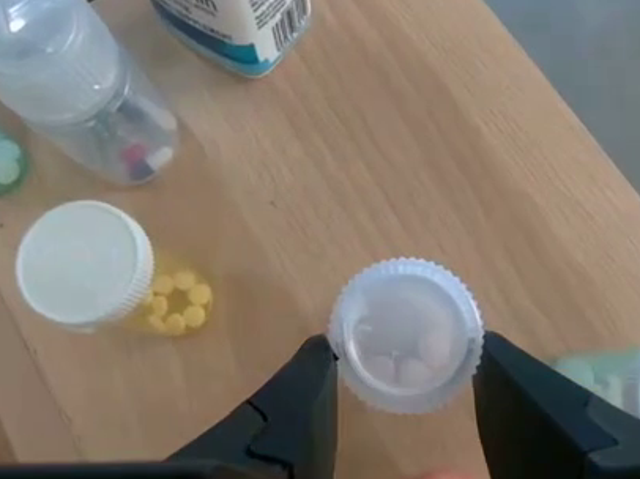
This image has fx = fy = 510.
Reading the photo row by row from the top, which of the large white labelled bottle @ (232, 13) or the white ribbed cap @ (405, 334) would you reach first? -> The large white labelled bottle
If a cloth is pulled across the picture starting from the right edge, which gets covered first: the large white labelled bottle @ (232, 13) or the white ribbed cap @ (405, 334)? -> The white ribbed cap
Were the two exactly the same model, which would appear tinier in this gripper's view, the large white labelled bottle @ (232, 13) or the white ribbed cap @ (405, 334)? -> The large white labelled bottle
Which word wrongly describes where the white ribbed cap @ (405, 334) is relative to the large white labelled bottle @ (232, 13), right or left? -> Left
